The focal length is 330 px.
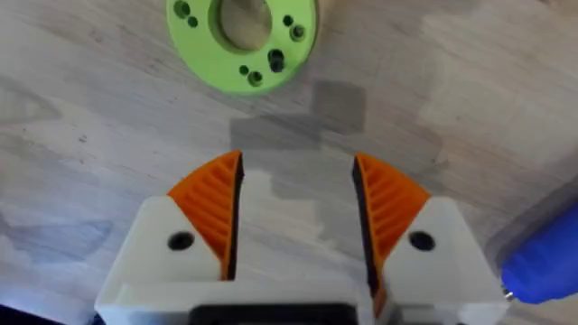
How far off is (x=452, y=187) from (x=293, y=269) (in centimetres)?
15.8

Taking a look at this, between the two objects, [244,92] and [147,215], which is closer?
[147,215]

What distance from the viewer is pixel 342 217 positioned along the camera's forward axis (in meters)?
0.283

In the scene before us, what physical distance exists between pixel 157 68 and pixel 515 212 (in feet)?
0.994

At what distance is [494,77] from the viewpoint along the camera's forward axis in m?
0.227

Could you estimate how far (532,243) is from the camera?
0.265 metres

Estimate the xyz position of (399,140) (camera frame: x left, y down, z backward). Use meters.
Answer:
(-0.081, -0.013, -0.250)

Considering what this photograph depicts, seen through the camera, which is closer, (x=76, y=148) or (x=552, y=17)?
(x=552, y=17)

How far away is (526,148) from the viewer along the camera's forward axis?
248 mm

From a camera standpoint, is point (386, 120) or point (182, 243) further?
point (386, 120)

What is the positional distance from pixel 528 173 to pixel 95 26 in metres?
0.336

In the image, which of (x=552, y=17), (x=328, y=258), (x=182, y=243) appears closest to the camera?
(x=182, y=243)

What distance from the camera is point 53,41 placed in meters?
0.231

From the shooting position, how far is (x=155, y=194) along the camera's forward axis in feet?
0.931

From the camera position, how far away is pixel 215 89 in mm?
241

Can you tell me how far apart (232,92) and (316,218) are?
127mm

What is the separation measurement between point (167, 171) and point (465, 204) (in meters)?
0.247

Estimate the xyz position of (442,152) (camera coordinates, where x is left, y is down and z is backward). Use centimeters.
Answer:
(-11.5, -0.4, -25.3)

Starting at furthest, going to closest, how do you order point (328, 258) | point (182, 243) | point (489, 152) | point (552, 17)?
point (328, 258) → point (489, 152) → point (552, 17) → point (182, 243)

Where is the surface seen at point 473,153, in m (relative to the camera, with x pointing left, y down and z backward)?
(-0.138, -0.003, -0.252)

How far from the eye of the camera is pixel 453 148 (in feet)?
0.822

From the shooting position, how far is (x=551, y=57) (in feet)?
0.720

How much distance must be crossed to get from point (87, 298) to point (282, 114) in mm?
295
